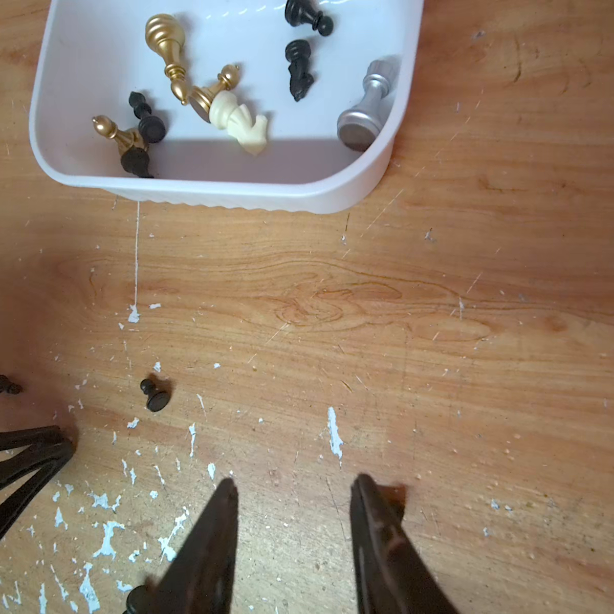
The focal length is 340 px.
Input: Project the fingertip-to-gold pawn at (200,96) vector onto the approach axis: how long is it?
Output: Looks like 8.4in.
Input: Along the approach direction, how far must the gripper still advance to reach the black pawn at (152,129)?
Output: Estimated 8.9in.
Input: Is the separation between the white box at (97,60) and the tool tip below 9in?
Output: no
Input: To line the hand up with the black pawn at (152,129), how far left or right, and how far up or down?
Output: The move is 4.4in left and 3.1in up.
